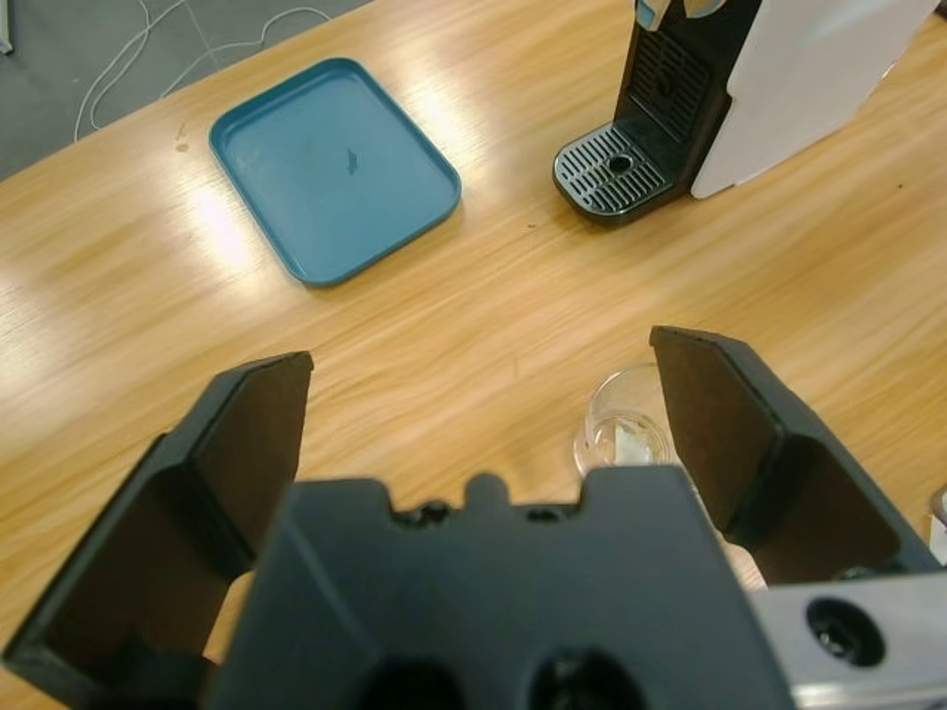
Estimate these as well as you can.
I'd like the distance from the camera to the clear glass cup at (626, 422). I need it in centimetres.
About 31.9 cm.

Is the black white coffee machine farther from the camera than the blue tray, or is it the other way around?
The blue tray, by depth.

